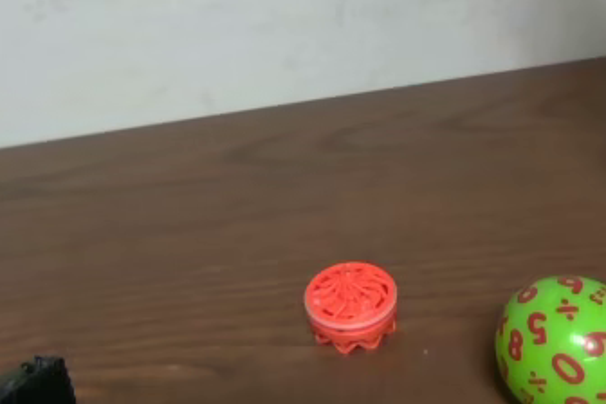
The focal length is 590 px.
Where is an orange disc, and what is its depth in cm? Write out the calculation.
Position in the image: (348, 296)
Endpoints: (305, 307), (395, 307)
Apparent span = 395 - 305 = 90 px
Physical span ≈ 4.9 cm
Depth = focal length * physical span / apparent span = 590 * 4.9 / 90 = 32.1 cm
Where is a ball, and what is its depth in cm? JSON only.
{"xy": [574, 343], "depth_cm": 23.5}
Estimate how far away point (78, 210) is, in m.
0.477
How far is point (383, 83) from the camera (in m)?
0.609
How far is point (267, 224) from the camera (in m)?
0.431
